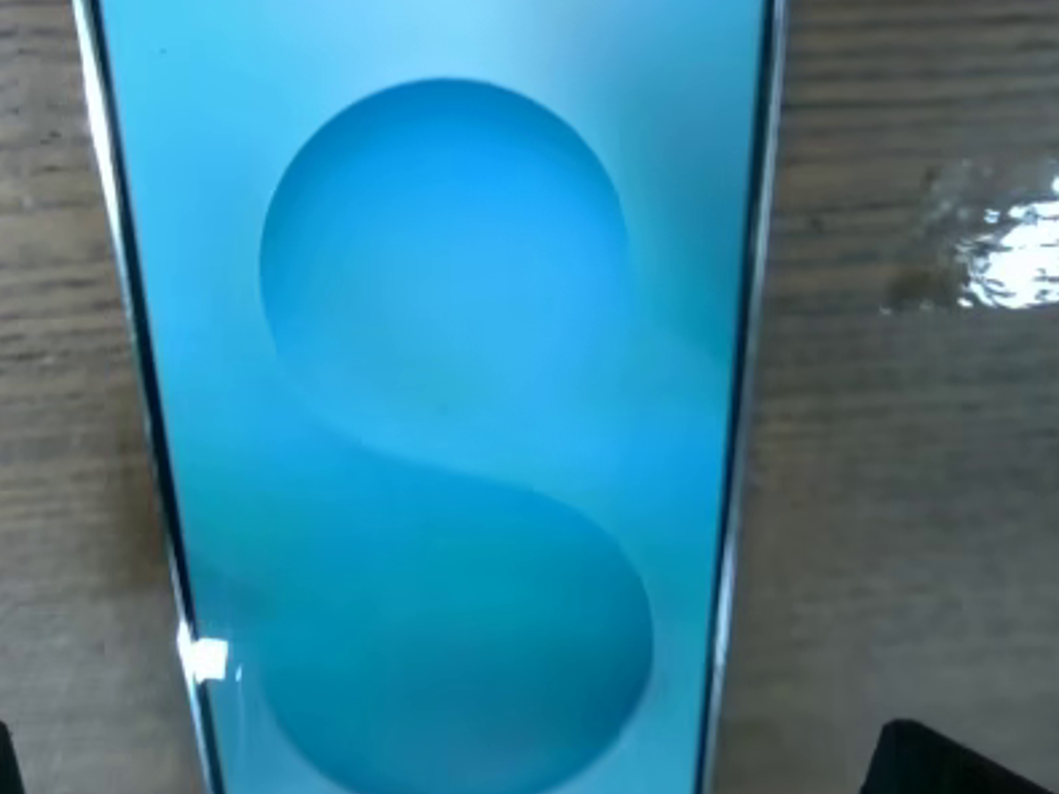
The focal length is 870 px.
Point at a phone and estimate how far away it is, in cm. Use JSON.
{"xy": [438, 164], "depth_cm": 9.2}
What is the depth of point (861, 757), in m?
0.136
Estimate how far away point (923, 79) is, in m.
0.100
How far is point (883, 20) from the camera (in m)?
0.098
